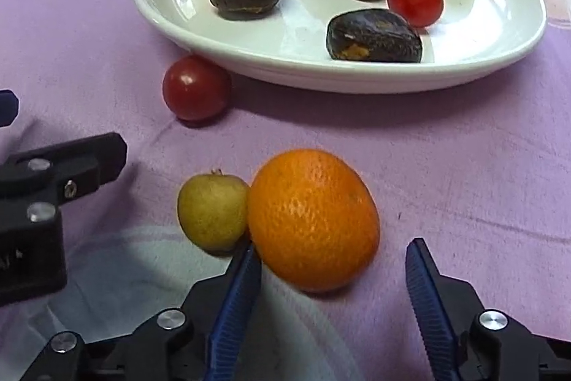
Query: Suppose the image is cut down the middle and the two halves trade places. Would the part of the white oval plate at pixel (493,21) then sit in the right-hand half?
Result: no
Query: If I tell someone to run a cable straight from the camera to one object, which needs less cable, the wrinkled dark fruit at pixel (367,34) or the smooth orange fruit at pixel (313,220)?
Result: the smooth orange fruit
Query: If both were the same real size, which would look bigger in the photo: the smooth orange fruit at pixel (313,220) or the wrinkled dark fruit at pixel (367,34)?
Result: the smooth orange fruit
